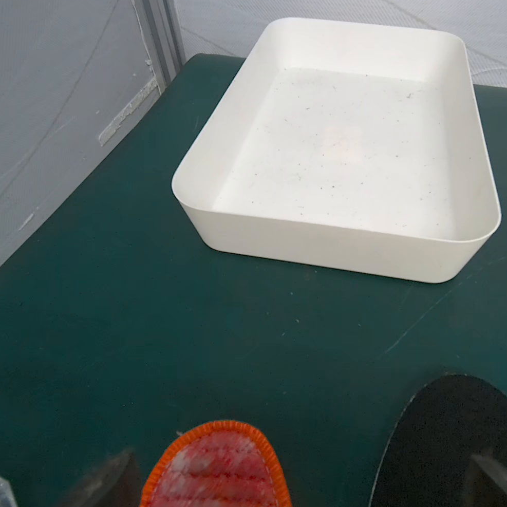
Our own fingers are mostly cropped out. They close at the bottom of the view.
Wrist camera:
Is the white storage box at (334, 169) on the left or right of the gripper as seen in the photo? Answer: Right.
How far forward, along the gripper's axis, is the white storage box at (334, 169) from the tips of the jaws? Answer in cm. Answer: ~22.1 centimeters.
